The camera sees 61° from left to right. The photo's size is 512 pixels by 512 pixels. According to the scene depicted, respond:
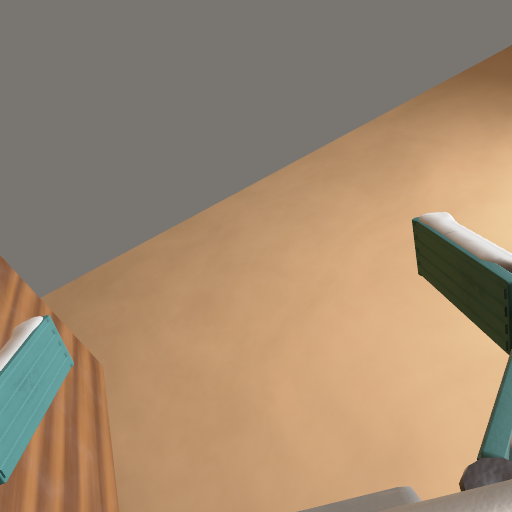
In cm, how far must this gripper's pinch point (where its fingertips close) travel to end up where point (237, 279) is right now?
128.8

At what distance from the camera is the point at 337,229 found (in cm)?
147.3

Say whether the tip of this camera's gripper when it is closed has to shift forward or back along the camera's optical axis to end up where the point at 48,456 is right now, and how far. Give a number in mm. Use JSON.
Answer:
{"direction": "forward", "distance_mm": 326}

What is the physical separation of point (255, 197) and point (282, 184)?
128mm

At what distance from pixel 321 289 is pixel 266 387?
347 millimetres

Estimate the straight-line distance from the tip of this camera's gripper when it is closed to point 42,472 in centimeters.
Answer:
43.6

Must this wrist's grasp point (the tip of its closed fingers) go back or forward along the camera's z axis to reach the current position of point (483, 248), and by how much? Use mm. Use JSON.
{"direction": "back", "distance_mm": 43}

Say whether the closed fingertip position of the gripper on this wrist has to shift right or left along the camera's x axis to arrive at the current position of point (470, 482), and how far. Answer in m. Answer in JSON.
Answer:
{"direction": "right", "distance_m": 0.034}

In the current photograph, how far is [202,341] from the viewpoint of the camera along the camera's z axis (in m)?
1.290

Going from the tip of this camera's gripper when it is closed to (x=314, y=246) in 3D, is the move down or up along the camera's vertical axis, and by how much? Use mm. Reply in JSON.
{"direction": "up", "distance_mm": 47}

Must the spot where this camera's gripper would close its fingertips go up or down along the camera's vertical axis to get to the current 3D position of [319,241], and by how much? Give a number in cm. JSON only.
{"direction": "up", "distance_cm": 6.4}

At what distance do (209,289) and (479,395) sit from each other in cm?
86.6

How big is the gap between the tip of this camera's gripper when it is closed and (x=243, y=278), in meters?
1.280

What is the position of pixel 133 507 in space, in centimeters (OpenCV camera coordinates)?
(-27.5, 56.4, 96.6)

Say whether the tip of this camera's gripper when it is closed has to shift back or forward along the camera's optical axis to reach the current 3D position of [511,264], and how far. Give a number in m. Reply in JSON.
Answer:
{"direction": "back", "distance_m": 0.054}

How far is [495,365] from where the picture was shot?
92.4 cm

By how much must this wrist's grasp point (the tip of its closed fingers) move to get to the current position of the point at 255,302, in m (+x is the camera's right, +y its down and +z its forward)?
(0.006, 0.130, 1.167)

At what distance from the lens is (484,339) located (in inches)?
38.53

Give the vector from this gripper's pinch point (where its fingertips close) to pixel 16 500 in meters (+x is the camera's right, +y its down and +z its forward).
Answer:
(-0.220, 0.218, 0.239)

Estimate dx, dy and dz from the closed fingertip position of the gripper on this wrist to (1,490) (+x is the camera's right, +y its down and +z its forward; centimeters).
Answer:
(-22.8, 20.3, 22.7)
